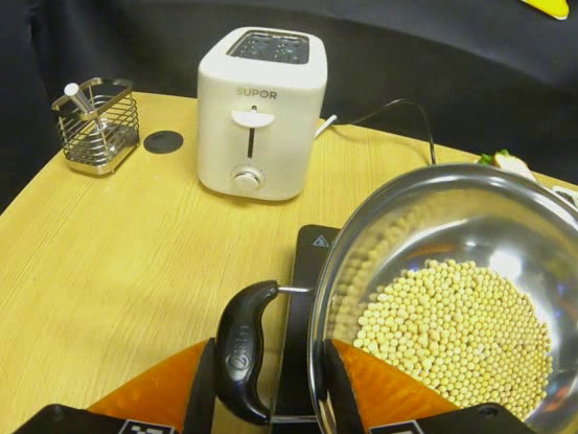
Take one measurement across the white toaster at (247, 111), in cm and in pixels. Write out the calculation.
Physical span ≈ 11.0 cm
Opposite edges: (198, 105), (317, 120)
Span in pixels = sqrt((317 - 198)^2 + (120 - 105)^2) = 120 px
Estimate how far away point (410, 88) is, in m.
0.557
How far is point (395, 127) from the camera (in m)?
0.605
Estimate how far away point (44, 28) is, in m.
0.439
